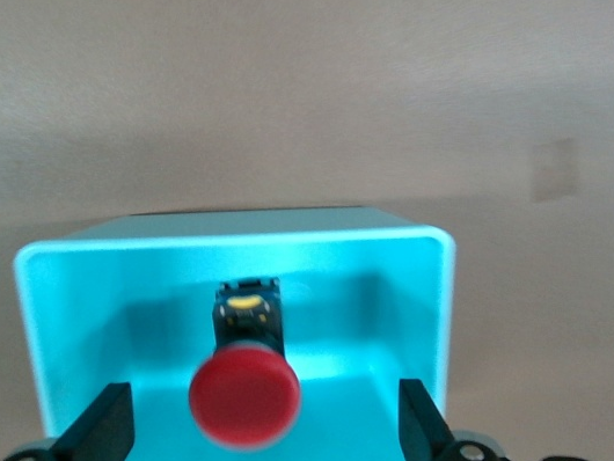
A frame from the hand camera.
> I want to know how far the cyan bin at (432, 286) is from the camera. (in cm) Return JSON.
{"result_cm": 16.4}
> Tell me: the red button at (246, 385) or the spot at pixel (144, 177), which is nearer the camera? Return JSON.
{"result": "red button at (246, 385)"}
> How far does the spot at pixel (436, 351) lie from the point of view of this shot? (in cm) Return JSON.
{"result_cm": 16.5}
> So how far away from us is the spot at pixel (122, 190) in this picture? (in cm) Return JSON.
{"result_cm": 20.6}
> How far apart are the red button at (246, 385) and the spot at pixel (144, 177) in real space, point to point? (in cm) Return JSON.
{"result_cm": 10.9}
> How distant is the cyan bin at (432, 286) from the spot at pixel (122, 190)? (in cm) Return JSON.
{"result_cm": 14.3}
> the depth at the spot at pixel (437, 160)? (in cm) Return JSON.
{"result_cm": 21.7}
